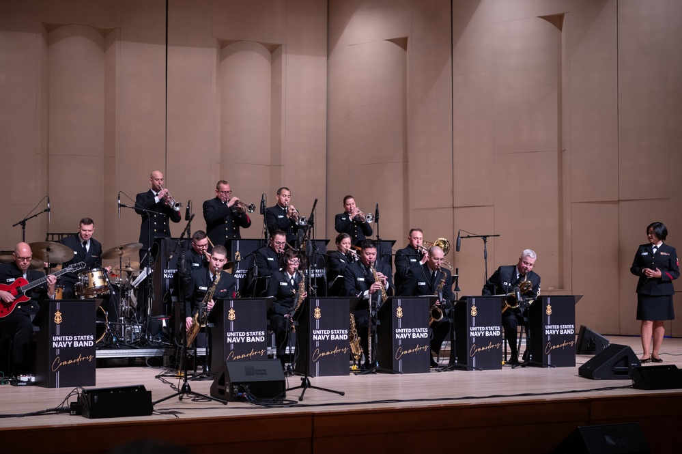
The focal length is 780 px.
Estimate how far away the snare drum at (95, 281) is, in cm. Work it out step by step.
Edges: (77, 283), (108, 283)
Physical size ~ 32.3 cm
Size in the image = 108 - 77 = 31 px
Distance = focal length * physical size / size in the image = 780 * 32.3 / 31 = 812.7 cm
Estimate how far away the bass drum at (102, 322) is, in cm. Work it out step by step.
Edges: (100, 305), (99, 342)
Physical size ~ 39.1 cm
Size in the image = sqrt((100 - 99)**2 + (342 - 305)**2) = 37 px
Distance = focal length * physical size / size in the image = 780 * 39.1 / 37 = 824.3 cm
